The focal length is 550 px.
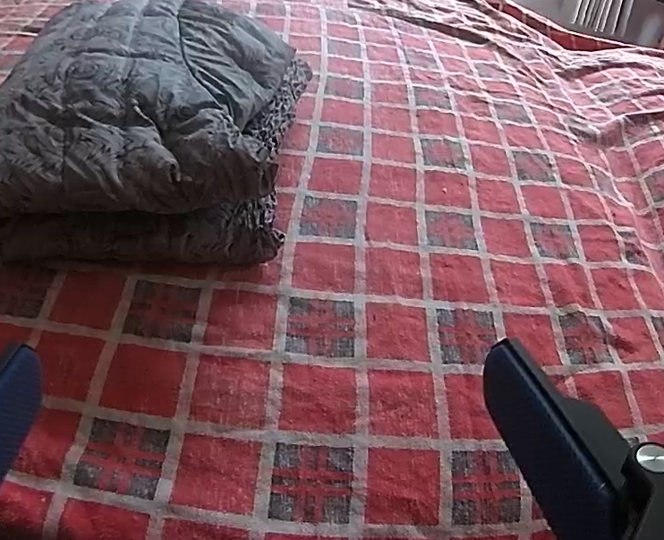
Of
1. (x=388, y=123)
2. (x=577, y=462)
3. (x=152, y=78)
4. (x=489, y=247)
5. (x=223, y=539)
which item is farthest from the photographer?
(x=388, y=123)

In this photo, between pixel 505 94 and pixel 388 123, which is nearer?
pixel 388 123

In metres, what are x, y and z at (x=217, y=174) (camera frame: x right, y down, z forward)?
(-0.063, -0.052, 0.290)

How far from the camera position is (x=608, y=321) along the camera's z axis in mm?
379

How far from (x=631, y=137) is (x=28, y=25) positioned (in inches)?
30.69

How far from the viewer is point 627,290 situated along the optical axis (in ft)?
1.335

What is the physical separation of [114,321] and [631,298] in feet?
1.264

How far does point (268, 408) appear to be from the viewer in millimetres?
291

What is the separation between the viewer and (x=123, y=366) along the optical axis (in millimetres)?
288

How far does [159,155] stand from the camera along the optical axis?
289 millimetres

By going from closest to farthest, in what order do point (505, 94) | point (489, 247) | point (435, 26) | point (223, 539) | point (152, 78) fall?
point (223, 539) → point (152, 78) → point (489, 247) → point (505, 94) → point (435, 26)

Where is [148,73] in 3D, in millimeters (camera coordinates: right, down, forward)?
(-118, -125, 321)

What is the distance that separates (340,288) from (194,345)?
0.104m

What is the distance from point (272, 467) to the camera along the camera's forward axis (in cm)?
26.8

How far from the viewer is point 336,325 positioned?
0.338 metres

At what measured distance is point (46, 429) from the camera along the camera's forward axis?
0.823ft

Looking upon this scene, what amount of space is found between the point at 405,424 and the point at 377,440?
20 millimetres

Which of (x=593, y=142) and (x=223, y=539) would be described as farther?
(x=593, y=142)

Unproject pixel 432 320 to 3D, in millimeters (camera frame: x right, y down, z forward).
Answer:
(66, 34, 355)

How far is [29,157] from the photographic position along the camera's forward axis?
27.9 cm

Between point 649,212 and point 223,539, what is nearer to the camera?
point 223,539

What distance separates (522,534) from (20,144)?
367 millimetres

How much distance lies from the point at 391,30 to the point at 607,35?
2.157 meters
